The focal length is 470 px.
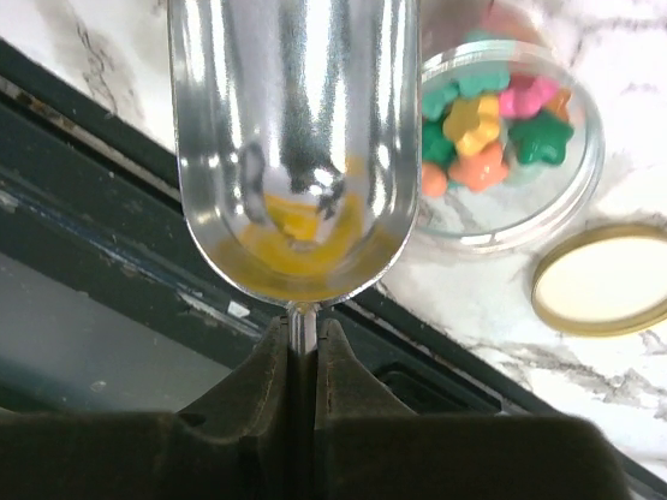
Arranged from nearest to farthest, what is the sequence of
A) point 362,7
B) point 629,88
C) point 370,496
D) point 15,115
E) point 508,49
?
point 370,496, point 362,7, point 508,49, point 629,88, point 15,115

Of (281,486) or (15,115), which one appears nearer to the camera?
(281,486)

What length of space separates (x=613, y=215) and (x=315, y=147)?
19.8 centimetres

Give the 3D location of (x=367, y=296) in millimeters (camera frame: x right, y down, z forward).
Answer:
(22, 31, 316)

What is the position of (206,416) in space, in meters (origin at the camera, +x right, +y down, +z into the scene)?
(-0.020, 0.026, 0.071)

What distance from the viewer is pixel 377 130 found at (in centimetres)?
11.9

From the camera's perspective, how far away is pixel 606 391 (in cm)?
35.1

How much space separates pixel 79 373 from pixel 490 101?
0.430 meters

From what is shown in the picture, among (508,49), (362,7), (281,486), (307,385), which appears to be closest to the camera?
(281,486)

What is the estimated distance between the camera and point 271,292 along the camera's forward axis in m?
0.120

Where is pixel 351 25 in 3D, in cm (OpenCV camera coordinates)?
(0.4, -5.2, 11.2)

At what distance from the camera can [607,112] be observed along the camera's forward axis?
8.30 inches

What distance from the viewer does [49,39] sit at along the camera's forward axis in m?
0.222

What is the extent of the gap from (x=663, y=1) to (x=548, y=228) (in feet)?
0.371

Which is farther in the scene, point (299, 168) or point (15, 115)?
point (15, 115)

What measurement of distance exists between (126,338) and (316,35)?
1.118 feet

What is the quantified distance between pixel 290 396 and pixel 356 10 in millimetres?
87

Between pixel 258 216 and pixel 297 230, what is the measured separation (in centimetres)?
1.1

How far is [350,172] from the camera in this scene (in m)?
0.120

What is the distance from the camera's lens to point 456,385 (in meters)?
0.374

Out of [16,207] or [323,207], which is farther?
[16,207]

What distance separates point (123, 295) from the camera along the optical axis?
342 millimetres

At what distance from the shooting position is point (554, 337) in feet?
1.042
